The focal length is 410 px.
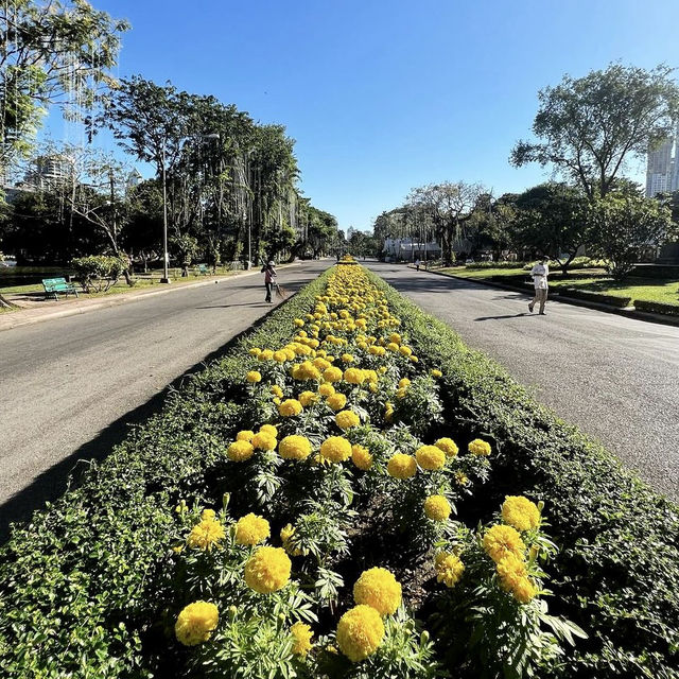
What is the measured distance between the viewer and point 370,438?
7.85 feet

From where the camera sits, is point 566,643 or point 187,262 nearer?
point 566,643

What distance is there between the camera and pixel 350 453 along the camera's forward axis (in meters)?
2.06

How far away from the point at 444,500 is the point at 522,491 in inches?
42.0

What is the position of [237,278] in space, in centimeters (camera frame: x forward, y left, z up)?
(3300, 816, 486)

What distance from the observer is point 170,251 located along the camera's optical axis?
36.0m

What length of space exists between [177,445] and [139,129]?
1425 inches

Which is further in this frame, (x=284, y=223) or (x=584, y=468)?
(x=284, y=223)

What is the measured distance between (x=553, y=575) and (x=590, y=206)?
94.6ft

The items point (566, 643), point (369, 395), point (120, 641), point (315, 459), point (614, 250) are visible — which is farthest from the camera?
point (614, 250)

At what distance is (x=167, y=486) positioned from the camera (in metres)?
2.22

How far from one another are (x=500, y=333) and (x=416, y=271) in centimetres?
3971

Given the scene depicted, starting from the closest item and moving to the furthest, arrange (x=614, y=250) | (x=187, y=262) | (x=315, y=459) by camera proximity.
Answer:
(x=315, y=459) < (x=614, y=250) < (x=187, y=262)

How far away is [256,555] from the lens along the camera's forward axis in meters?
1.36

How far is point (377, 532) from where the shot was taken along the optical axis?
267 cm

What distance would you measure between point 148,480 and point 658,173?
225 feet

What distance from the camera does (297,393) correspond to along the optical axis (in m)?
3.63

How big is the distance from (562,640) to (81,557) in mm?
1920

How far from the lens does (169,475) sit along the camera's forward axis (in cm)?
225

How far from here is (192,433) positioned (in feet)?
9.19

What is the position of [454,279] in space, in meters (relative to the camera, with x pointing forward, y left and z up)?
(33.16, -9.22, 4.80)

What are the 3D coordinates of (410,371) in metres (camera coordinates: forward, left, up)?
(4.98, -0.85, -0.39)

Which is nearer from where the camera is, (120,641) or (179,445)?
(120,641)
